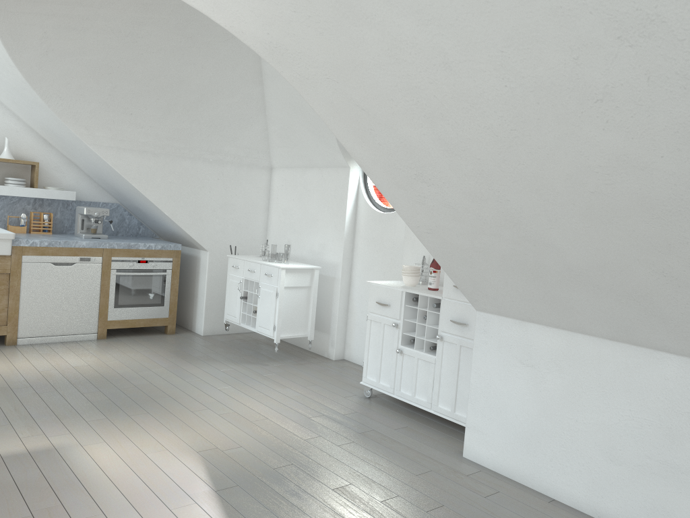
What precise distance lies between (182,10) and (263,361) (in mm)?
3078

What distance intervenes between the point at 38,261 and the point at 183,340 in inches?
61.4

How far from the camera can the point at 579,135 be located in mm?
1947

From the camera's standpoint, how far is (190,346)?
5.90m

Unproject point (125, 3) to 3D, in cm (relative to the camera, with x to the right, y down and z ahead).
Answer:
(-157, -170, 426)

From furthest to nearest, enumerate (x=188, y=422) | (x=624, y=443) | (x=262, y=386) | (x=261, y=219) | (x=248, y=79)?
(x=261, y=219) > (x=248, y=79) > (x=262, y=386) > (x=188, y=422) > (x=624, y=443)

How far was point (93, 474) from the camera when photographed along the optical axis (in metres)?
3.05

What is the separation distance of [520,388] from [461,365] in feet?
2.07

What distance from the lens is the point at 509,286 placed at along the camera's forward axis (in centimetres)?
313

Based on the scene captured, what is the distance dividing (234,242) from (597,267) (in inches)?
183

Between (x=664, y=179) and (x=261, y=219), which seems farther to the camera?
(x=261, y=219)

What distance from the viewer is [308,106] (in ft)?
17.6

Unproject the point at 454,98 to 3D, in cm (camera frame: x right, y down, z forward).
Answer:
(39, -51, 214)

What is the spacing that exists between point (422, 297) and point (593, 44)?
286cm

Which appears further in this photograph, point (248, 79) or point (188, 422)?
point (248, 79)

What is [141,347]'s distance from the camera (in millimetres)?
5715

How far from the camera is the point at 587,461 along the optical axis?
3.07 m

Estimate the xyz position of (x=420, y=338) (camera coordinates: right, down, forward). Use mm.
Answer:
(547, 712, 4349)

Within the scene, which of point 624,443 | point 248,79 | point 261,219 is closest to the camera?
point 624,443

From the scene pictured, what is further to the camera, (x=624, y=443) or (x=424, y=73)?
(x=624, y=443)

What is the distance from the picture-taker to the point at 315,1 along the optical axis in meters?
2.12

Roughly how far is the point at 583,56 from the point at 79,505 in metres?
2.77

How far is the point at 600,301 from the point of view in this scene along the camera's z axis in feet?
8.98
